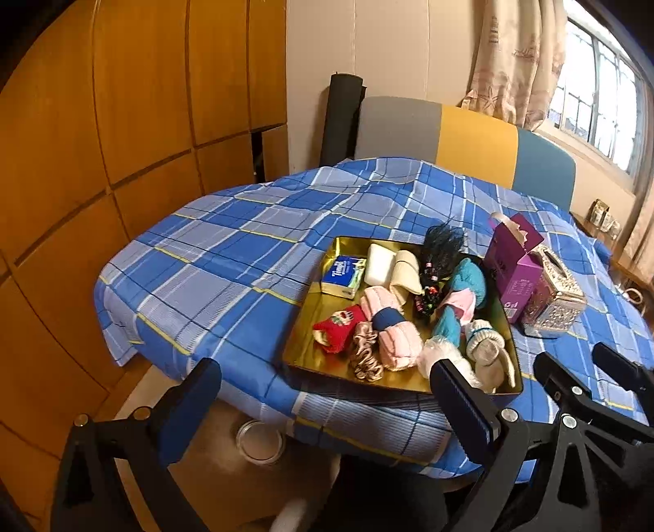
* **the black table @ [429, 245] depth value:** Not visible
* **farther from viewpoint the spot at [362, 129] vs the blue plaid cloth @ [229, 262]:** The spot at [362, 129]
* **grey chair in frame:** No
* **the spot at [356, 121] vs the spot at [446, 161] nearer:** The spot at [446, 161]
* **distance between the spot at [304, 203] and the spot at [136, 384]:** 92.5 centimeters
